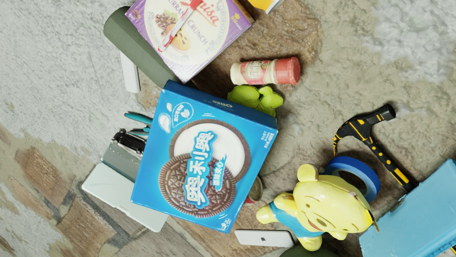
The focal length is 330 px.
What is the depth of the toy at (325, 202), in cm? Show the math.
Edge pixels: (256, 212), (378, 232)
Physical span ≈ 21.8 cm
Span in pixels = √((378 - 256)² + (232 - 212)²) = 124 px
Distance from the camera = focal length · physical span / span in pixels = 330 · 21.8 / 124 = 58.0 cm
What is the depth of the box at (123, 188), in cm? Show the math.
Edge pixels: (95, 165), (168, 216)
Physical span ≈ 19.9 cm
Span in pixels = √((168 - 95)² + (216 - 165)²) = 89 px
Distance from the camera = focal length · physical span / span in pixels = 330 · 19.9 / 89 = 73.8 cm
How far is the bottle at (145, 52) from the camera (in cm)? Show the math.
Edge pixels: (111, 13), (162, 87)
Physical span ≈ 16.1 cm
Span in pixels = √((162 - 111)² + (87 - 13)²) = 90 px
Distance from the camera = focal length · physical span / span in pixels = 330 · 16.1 / 90 = 59.0 cm
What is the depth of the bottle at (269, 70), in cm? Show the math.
Edge pixels: (230, 70), (300, 70)
Physical span ≈ 11.3 cm
Span in pixels = 300 - 230 = 70 px
Distance from the camera = focal length · physical span / span in pixels = 330 · 11.3 / 70 = 53.3 cm
